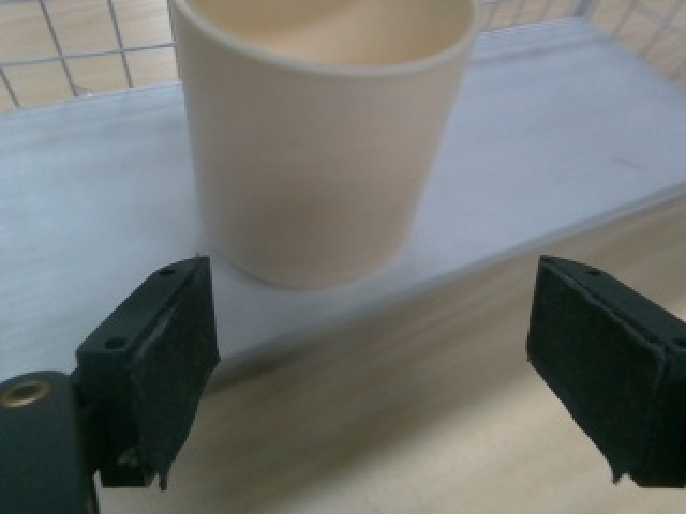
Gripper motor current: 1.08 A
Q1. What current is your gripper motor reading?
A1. My gripper motor current reads 1.08 A.

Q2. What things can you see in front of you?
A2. I can see a cream cup, a flat grey board, some wire mesh, a pale wood-look surface and two dark gripper fingers.

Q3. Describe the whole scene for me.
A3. A plain cream cup stands on a flat grey board, with wire mesh behind it and a pale wood-look surface below. My two dark gripper fingers are open at the left and right of the view. The picture is a little blurry.

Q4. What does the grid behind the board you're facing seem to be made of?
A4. Thin metal wire

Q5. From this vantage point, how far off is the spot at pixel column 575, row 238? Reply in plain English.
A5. About 23.2 cm.

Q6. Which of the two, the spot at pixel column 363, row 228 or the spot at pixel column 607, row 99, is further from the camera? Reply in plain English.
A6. The spot at pixel column 607, row 99 is deeper.

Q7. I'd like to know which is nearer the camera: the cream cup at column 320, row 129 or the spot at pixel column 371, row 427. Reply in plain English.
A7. I'd say the cream cup at column 320, row 129.

